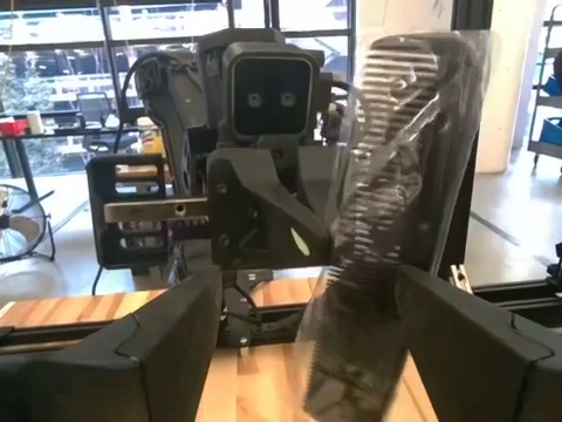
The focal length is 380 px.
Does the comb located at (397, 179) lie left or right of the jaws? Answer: right
